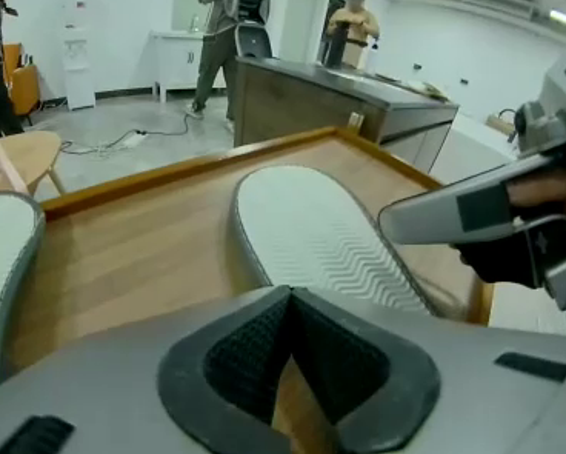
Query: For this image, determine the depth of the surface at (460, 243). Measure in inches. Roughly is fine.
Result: 5 in
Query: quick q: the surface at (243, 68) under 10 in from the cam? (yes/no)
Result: no
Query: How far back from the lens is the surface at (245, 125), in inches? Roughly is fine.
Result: 25 in
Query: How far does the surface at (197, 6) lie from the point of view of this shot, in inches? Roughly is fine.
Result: 77 in
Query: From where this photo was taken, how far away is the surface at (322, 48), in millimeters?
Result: 3475 mm
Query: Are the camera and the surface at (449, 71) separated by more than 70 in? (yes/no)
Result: yes
